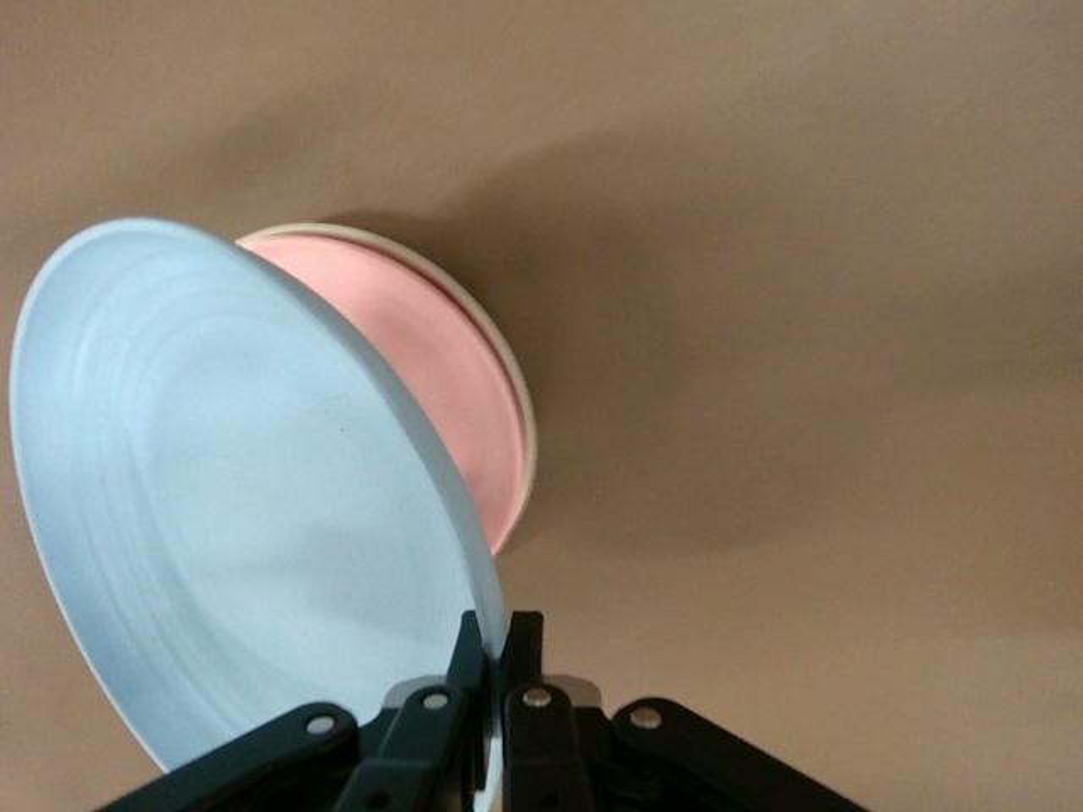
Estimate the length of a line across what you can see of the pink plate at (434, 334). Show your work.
Physical size: about 15.6 cm
Edges: (317, 223), (530, 482)
Size in the image = sqrt((530 - 317)^2 + (482 - 223)^2) = 335 px
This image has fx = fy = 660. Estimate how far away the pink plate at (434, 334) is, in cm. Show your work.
Distance = focal length * physical size / size in the image = 660 * 15.6 / 335 = 30.7 cm
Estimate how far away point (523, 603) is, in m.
0.384
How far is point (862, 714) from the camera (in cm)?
36.0
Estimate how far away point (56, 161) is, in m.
0.336
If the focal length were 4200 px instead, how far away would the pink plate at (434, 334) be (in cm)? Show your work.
Distance = focal length * physical size / size in the image = 4200 * 15.6 / 335 = 195.6 cm
